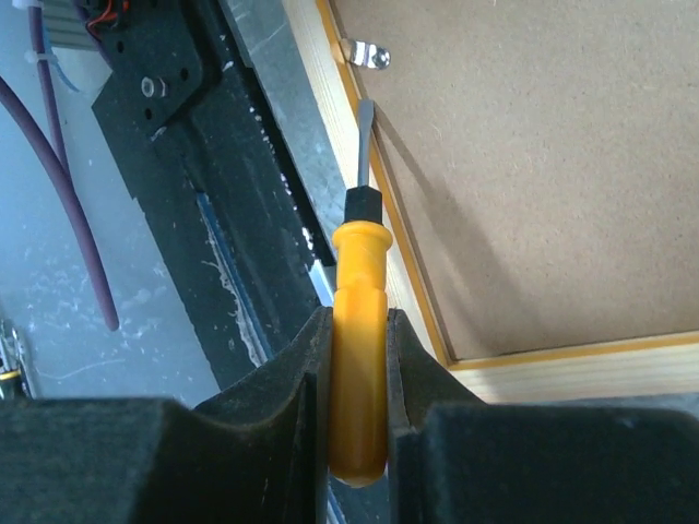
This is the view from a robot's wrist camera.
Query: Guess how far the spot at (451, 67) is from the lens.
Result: about 16.0 cm
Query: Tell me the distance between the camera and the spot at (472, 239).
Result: about 17.0 cm
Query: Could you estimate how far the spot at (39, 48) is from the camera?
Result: about 32.4 cm
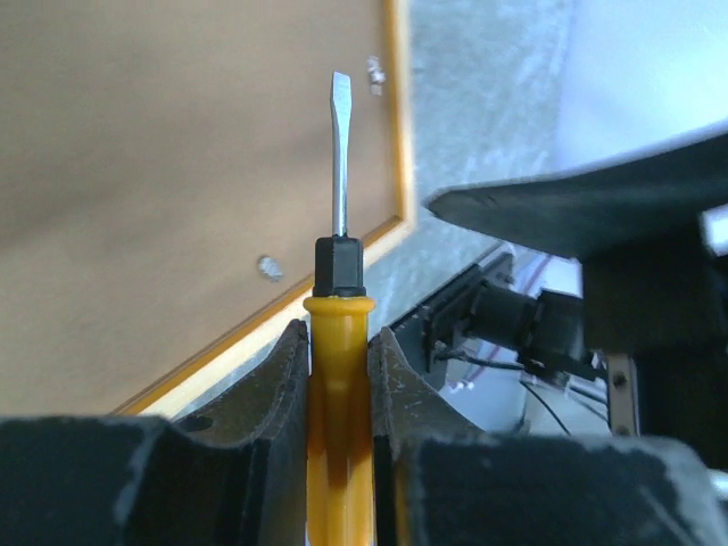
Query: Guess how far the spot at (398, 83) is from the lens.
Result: about 31.5 cm
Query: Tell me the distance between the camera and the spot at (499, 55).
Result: about 45.7 cm
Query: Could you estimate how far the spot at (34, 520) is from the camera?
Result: about 3.0 cm
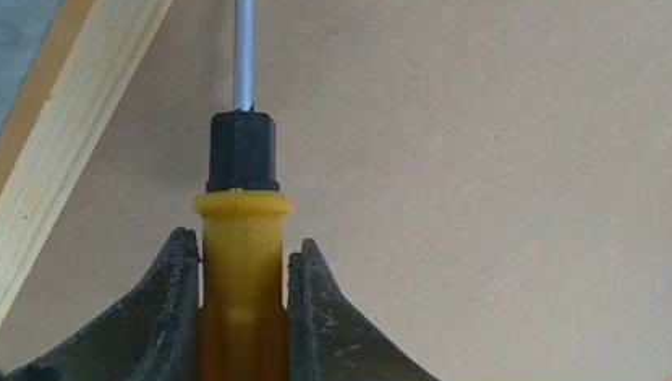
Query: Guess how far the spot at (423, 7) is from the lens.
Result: about 18.2 cm
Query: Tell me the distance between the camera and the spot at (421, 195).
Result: about 22.7 cm
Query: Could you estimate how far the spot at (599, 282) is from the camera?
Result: about 31.8 cm
